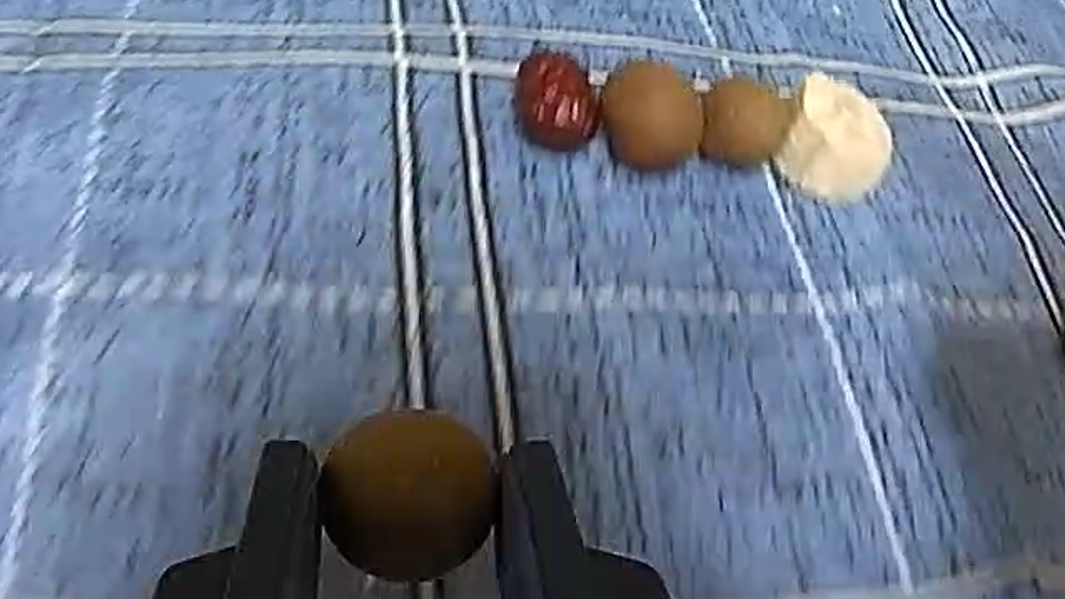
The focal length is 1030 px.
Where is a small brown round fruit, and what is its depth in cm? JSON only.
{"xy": [411, 494], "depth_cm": 11.4}
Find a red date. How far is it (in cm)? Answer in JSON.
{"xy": [560, 110], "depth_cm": 22.9}
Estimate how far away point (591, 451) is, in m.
0.180
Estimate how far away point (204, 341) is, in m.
0.191
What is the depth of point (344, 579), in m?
0.160
